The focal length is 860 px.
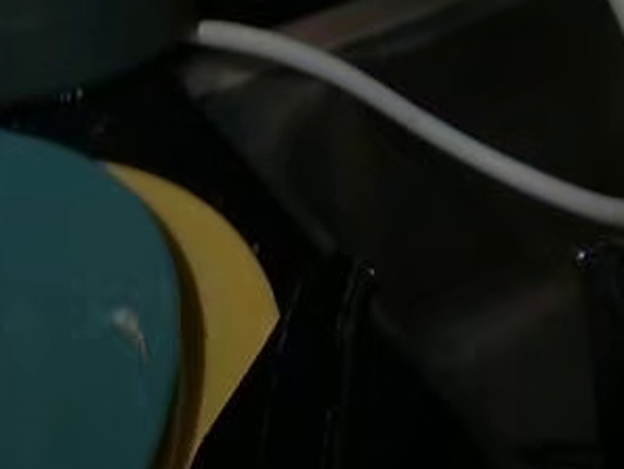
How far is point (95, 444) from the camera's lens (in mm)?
173

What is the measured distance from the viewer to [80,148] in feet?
1.032

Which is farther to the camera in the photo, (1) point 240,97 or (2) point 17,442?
(1) point 240,97

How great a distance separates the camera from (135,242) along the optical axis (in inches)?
7.97

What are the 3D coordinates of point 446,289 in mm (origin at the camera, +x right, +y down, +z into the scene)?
(68, 27, 433)

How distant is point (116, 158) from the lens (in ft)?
1.002

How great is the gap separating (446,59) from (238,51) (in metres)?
0.096

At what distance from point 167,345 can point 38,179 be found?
71 millimetres

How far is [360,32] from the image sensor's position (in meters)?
0.372

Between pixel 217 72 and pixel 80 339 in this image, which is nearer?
pixel 80 339

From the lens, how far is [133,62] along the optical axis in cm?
34.2

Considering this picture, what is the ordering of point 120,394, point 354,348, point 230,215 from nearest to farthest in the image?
point 354,348 → point 120,394 → point 230,215

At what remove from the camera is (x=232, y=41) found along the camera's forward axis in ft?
1.167

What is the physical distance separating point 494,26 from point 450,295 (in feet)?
0.453

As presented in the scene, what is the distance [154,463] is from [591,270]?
96 mm

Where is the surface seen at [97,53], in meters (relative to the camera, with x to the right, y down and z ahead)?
(-0.081, -0.069, 0.332)

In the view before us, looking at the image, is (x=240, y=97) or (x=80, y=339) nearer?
(x=80, y=339)

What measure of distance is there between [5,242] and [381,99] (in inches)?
6.82

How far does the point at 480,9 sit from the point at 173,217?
22.4 centimetres

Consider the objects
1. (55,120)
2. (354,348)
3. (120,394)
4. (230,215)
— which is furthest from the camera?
(55,120)

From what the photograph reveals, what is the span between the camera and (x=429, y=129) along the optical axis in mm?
345

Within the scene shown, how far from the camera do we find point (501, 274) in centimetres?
44.1

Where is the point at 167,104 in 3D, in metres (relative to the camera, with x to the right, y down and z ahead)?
(-0.056, -0.051, 0.335)
